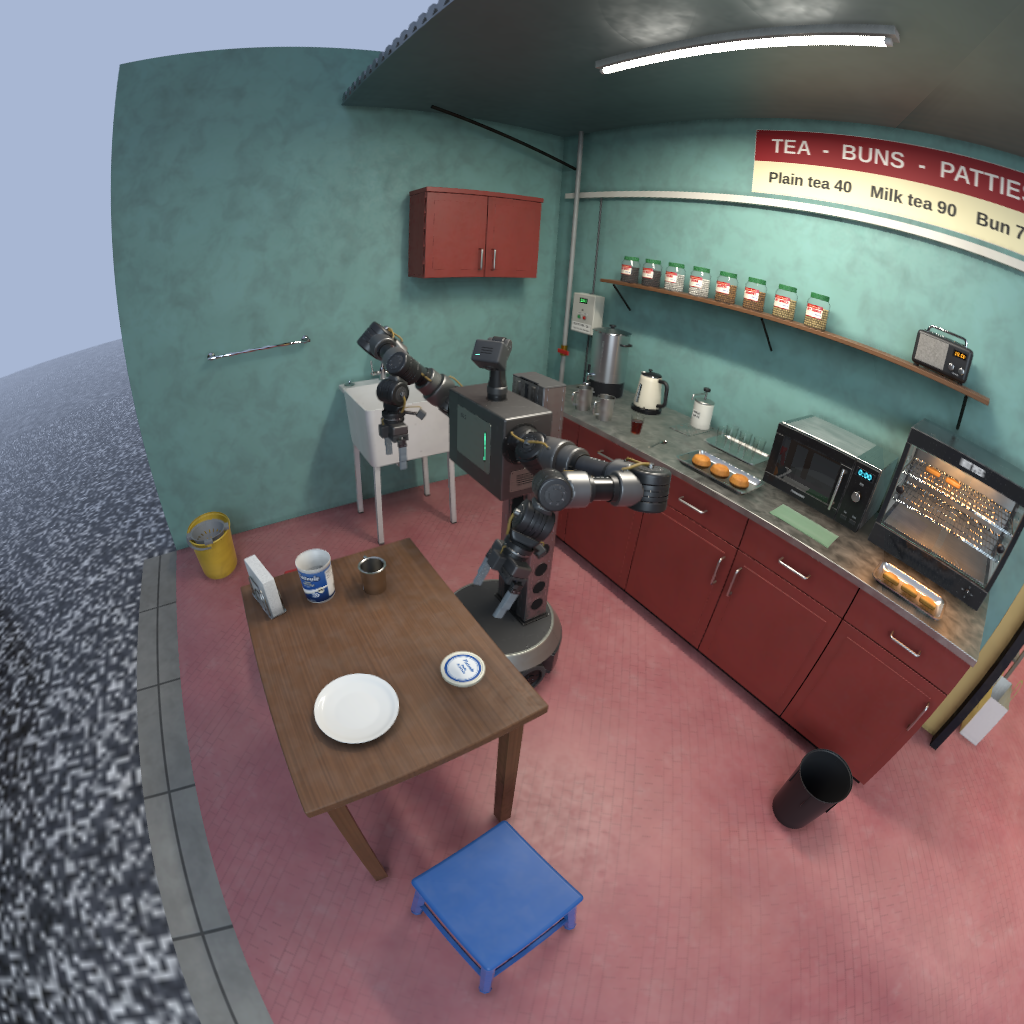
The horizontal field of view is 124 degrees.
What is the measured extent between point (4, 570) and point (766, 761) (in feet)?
16.229

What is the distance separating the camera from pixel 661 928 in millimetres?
1054

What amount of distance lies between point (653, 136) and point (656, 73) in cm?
85.5

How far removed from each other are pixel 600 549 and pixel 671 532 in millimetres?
534

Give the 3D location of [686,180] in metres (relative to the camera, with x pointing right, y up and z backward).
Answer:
(0.968, 1.839, -2.062)

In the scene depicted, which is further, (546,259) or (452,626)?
(546,259)

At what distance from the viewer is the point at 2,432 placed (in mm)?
4474

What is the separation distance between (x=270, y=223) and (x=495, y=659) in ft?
8.186

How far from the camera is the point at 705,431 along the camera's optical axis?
2.378 metres

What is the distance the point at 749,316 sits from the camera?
2.071 m

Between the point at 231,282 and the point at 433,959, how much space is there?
3.118 metres

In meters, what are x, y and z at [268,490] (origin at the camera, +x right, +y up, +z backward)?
(-1.571, 0.139, -2.787)

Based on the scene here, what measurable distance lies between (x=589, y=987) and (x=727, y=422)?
2.597 metres

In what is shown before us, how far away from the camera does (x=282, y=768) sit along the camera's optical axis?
1.490 metres

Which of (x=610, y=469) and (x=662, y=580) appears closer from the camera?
(x=610, y=469)

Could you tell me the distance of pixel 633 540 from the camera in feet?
7.507

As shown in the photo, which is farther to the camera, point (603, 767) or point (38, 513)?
point (38, 513)

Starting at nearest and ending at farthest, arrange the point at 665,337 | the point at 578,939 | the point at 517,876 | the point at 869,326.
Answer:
the point at 517,876, the point at 578,939, the point at 869,326, the point at 665,337

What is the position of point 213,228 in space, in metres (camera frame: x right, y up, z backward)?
(-1.594, 1.514, -1.865)

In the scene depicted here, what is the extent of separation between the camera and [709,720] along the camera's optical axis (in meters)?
1.804

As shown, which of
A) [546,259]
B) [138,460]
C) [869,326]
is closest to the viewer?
[869,326]

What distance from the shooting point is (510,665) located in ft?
3.759

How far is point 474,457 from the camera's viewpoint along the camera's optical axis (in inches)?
59.82
